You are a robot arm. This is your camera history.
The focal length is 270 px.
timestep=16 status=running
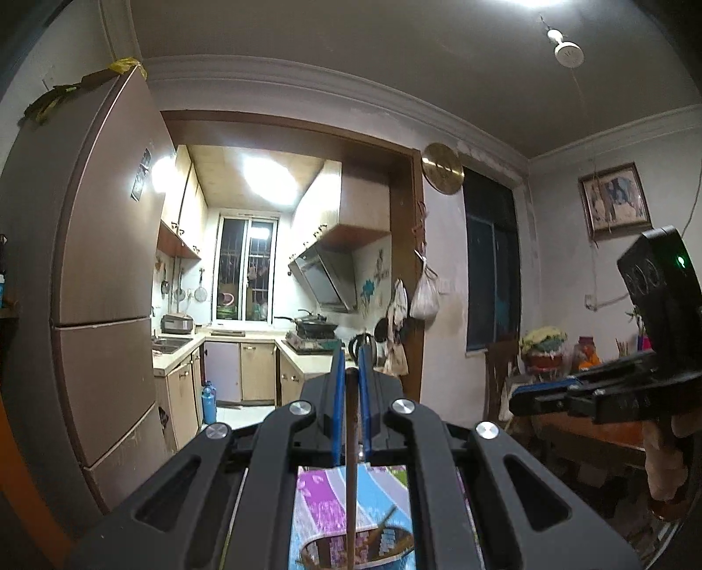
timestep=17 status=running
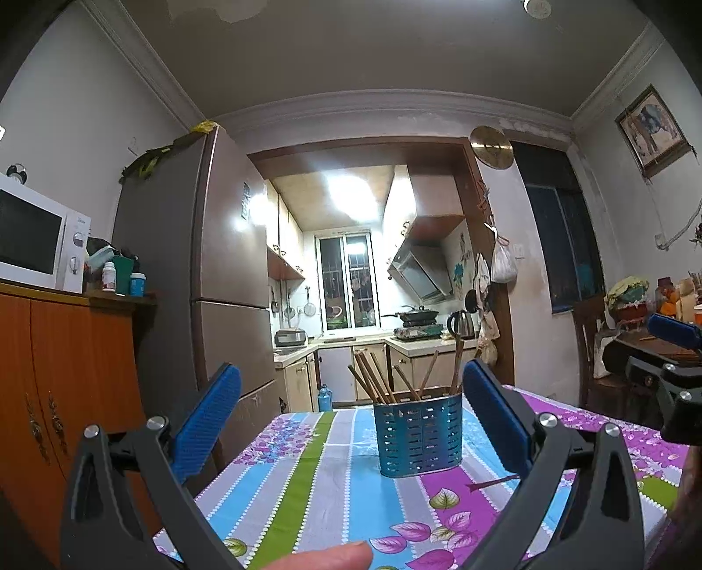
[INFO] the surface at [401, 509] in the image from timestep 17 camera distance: 0.28 m
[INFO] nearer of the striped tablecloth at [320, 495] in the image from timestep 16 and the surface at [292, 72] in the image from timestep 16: the striped tablecloth at [320, 495] in the image from timestep 16
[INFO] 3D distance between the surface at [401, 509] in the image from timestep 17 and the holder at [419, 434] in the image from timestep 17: 0.13 m
